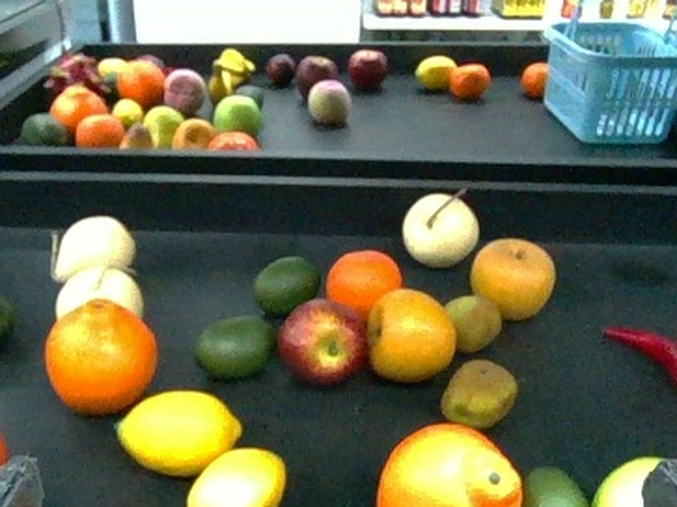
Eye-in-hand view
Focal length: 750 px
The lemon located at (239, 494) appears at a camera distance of 20.4 in.
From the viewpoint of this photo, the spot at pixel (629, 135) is 57.5 in away.
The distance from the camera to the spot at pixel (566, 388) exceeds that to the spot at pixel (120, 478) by 5.6 in.
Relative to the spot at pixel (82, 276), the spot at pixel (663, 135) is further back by 27.9 in.
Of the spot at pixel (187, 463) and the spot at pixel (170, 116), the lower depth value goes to the spot at pixel (187, 463).
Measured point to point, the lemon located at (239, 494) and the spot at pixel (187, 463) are 2.5 in apart.
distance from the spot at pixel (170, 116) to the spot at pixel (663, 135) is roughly 36.3 in
